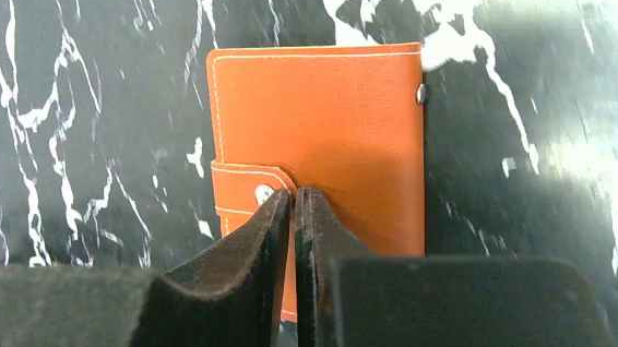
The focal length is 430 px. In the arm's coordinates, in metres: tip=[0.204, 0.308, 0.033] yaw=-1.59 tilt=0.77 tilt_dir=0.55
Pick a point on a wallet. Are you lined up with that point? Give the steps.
Wallet: at (327, 117)
Spot straight below the gripper: (294, 195)
Gap right in the picture ≈ 0.010 m
Gap up in the picture ≈ 0.029 m
Picture right, in the arm's axes = (cos(yaw), sin(yaw)) = (cos(-1.59), sin(-1.59)) = (-0.019, -1.000)
Picture up, in the arm's axes = (-sin(yaw), cos(yaw)) = (1.000, -0.019)
Move = gap right × picture right + gap up × picture up = 0.010 × (-0.019, -1.000) + 0.029 × (1.000, -0.019) = (0.029, -0.011) m
Target = tip + move = (0.204, 0.308) + (0.029, -0.011) = (0.233, 0.297) m
Length of the move = √(0.029² + (-0.011)²) = 0.031 m
Lined up (within 0.02 m)? 0.031 ≥ 0.02, so no
